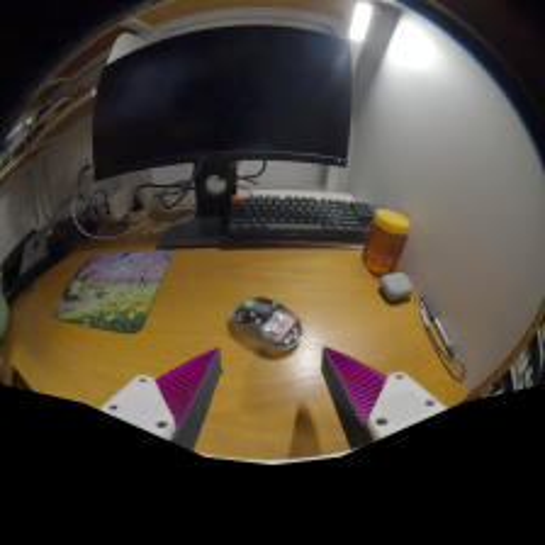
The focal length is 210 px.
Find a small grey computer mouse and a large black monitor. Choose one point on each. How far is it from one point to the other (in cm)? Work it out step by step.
Small grey computer mouse: at (268, 319), depth ≈ 26.2 cm
Large black monitor: at (212, 98), depth ≈ 27.6 cm
Difference across the image ≈ 38.9 cm
Depth difference = 27.6 − 26.2 = 1.4 cm
Total distance = √(difference across the image² + depth difference²) = √(38.9² + 1.4²) = 38.9 cm
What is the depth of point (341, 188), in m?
0.646
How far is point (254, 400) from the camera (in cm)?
20.8
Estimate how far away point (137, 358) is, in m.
0.226
